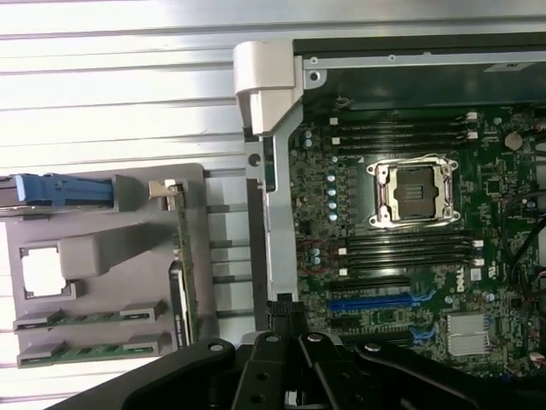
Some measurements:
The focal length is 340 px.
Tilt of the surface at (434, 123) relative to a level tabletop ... 5 degrees
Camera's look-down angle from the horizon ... 88 degrees
